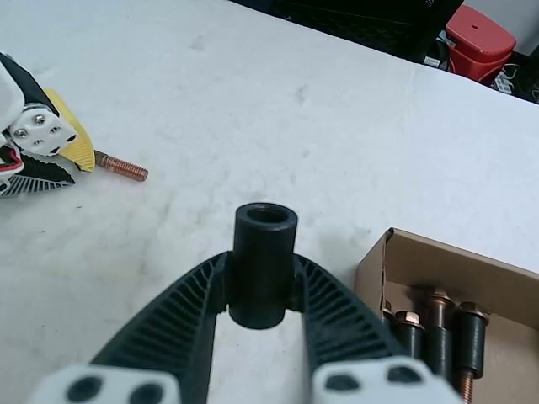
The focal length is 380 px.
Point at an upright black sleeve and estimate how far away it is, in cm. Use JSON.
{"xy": [265, 241], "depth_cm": 12.0}
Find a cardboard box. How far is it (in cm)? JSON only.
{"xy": [438, 257], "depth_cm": 23.0}
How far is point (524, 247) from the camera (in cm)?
31.0
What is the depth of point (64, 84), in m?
0.310
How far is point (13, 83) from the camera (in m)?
0.163
